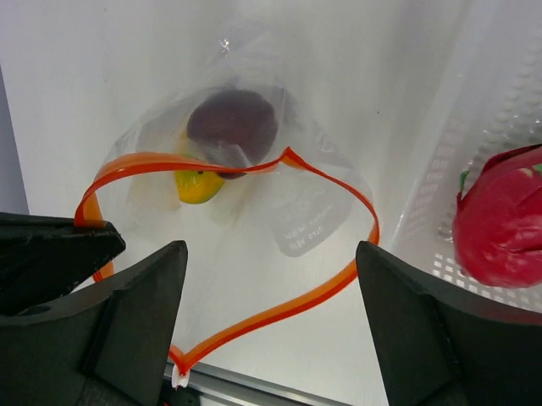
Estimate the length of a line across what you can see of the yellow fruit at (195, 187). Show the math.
Physical span ≈ 5.0 cm
Endpoints: (177, 187), (221, 187)
Span in pixels = 221 - 177 = 44 px
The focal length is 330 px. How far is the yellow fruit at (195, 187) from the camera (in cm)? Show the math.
Depth = focal length · physical span / span in pixels = 330 · 5.0 / 44 = 37.5 cm
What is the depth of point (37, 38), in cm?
51.3
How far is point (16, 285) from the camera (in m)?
0.13
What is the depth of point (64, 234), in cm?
14.1
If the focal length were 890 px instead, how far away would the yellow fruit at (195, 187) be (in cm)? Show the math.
Depth = focal length · physical span / span in pixels = 890 · 5.0 / 44 = 101.1 cm
